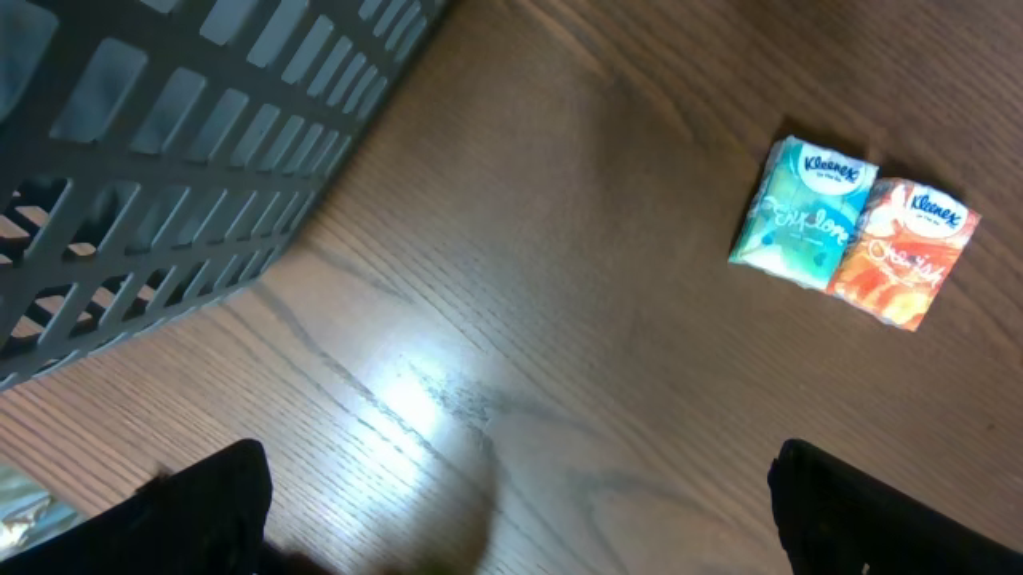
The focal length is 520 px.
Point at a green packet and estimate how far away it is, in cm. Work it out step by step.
Pixel: (796, 233)
Endpoints: (782, 276), (827, 149)
Size in the image = √((827 - 782)² + (276 - 149)²) = 135 px
True size ≈ 7.3 cm
Distance from the camera = focal length · true size / size in the image = 520 · 7.3 / 135 = 28.1 cm
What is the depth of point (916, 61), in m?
0.299
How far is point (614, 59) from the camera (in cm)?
30.9
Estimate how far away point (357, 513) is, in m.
0.348
